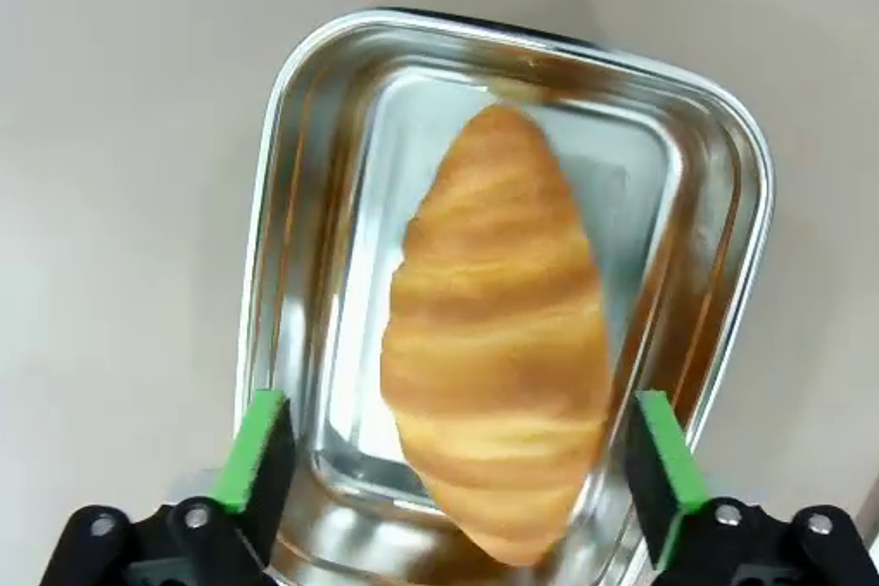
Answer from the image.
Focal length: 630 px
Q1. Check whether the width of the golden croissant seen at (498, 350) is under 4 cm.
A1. no

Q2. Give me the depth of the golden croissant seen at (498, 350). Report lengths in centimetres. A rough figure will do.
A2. about 16 cm

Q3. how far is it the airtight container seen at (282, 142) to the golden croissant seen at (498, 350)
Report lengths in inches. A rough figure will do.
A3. about 3 in

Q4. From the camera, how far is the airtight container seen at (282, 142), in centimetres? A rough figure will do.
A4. about 15 cm

